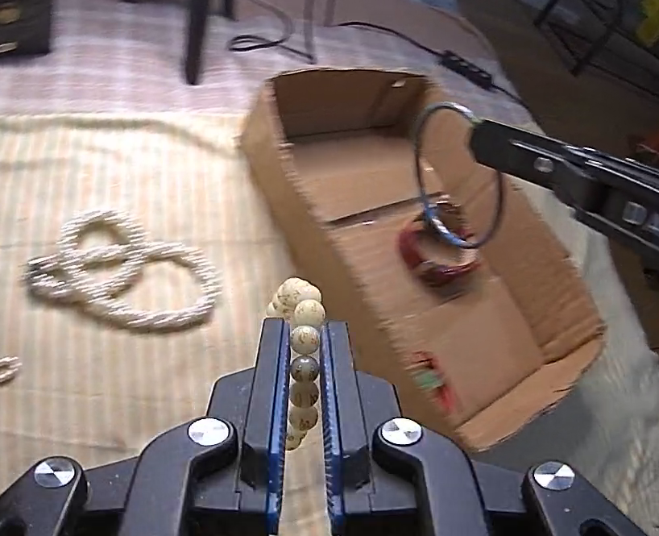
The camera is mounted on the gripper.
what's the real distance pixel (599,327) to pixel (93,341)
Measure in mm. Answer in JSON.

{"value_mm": 327}

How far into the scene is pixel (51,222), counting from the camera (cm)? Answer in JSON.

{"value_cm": 26.3}

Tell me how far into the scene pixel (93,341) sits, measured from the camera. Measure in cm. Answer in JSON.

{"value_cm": 24.3}

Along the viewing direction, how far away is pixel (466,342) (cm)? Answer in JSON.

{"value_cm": 33.8}

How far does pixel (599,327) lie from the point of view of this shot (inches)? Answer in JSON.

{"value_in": 12.5}

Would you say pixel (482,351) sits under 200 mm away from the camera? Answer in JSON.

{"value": false}

